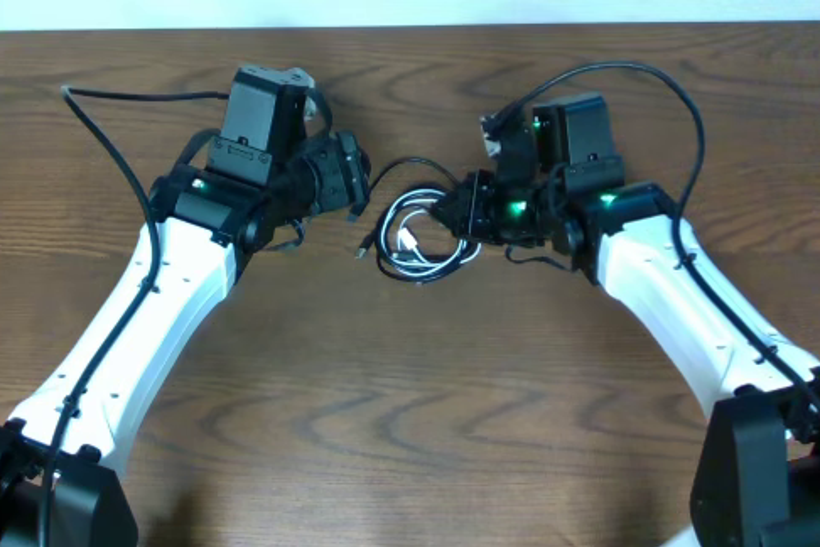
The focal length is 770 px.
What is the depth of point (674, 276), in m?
0.534
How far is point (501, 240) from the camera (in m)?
0.763
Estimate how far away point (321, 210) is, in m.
0.703
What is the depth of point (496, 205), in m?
0.739
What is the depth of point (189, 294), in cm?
50.1
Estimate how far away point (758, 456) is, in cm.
43.3
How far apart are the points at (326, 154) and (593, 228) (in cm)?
23.8
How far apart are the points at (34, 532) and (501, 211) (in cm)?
49.3
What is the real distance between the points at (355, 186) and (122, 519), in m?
0.373
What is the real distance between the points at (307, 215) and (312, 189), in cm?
3.6
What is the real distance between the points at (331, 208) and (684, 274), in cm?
30.1
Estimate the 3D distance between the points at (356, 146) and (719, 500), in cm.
41.0
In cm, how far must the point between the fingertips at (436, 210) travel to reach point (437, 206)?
1.1
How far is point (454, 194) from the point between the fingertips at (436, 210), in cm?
4.1
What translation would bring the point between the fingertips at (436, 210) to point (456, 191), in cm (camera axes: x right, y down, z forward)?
1.5, -1.5, -3.9
